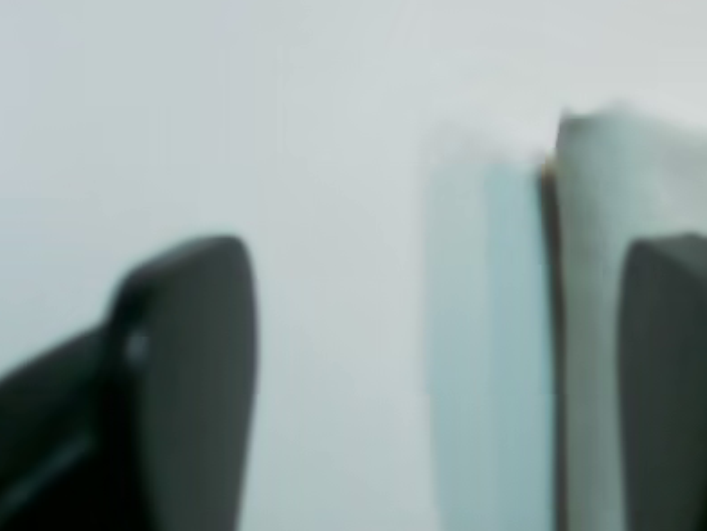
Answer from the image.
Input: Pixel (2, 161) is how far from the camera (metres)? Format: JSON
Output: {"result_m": 0.163}
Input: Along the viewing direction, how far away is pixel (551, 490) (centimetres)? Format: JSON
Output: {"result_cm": 19.3}
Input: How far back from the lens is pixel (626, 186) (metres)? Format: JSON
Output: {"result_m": 0.199}
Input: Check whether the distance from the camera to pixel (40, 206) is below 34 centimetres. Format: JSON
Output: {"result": true}
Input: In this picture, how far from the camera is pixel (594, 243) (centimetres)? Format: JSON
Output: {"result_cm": 19.8}
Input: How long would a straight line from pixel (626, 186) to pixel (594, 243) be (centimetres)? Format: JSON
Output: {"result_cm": 1.4}
